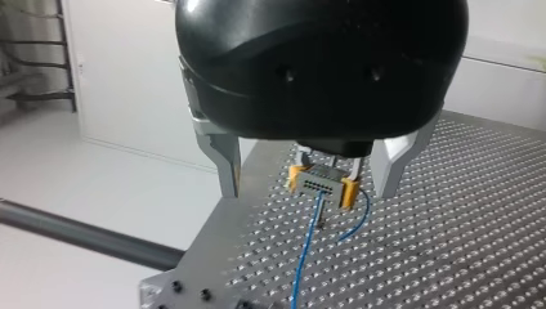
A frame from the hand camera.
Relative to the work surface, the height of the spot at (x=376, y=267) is 0 cm.
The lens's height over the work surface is 33 cm.
